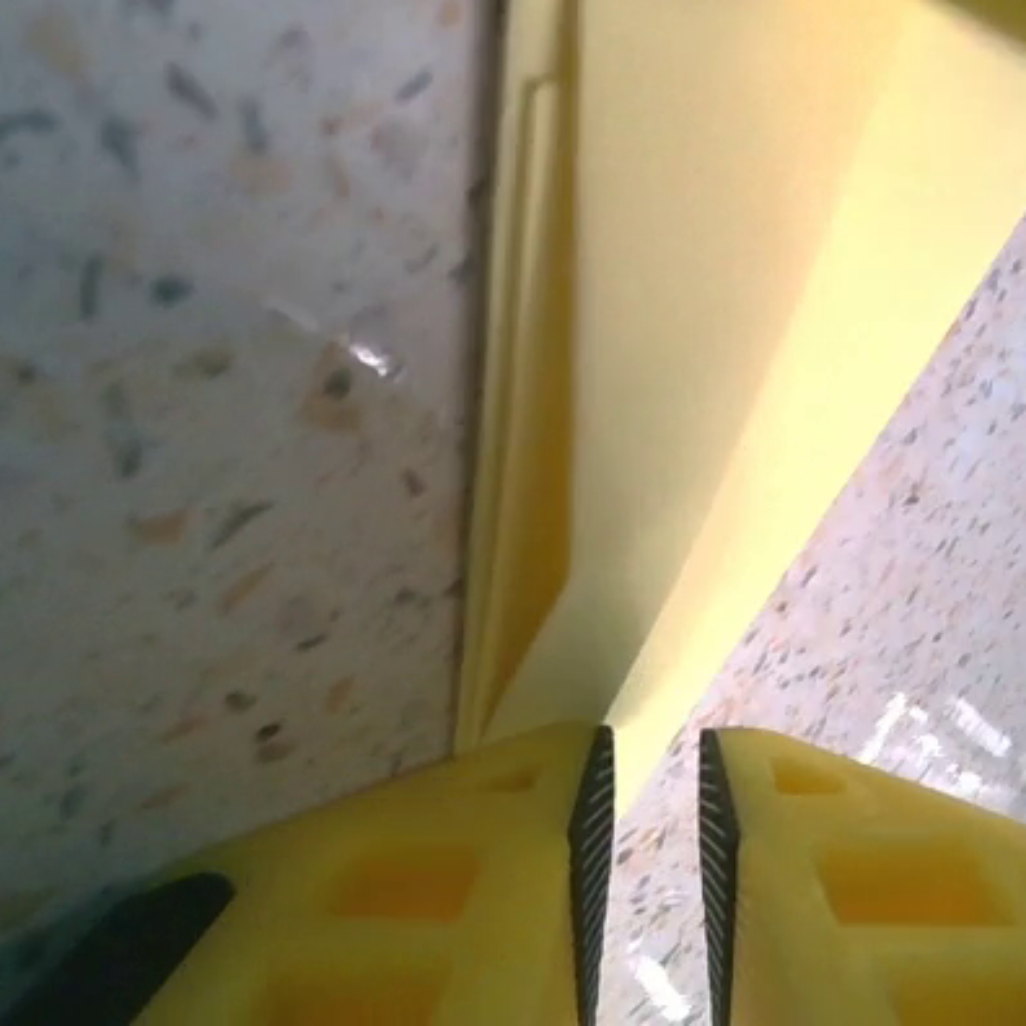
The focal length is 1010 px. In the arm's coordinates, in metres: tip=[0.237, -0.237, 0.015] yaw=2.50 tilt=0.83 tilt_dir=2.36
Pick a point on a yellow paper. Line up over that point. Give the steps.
Yellow paper: at (781, 159)
Where the gripper would land: (599, 730)
Offset right in the picture: about 0.023 m
Offset up in the picture: about 0.051 m
Picture right, in the arm's axes = (cos(yaw), sin(yaw)) = (cos(2.50), sin(2.50)) = (-0.801, 0.598)
Picture up, in the arm's axes = (-sin(yaw), cos(yaw)) = (-0.598, -0.801)
Move = offset right * picture right + offset up * picture up = 0.023 * (-0.801, 0.598) + 0.051 * (-0.598, -0.801) = (-0.049, -0.027) m
Target = tip + move = (0.237, -0.237) + (-0.049, -0.027) = (0.188, -0.264) m
Length of the move = sqrt((-0.049)^2 + (-0.027)^2) = 0.056 m
Lined up before the move (within 0.02 m)? 0.056 >= 0.02, so no
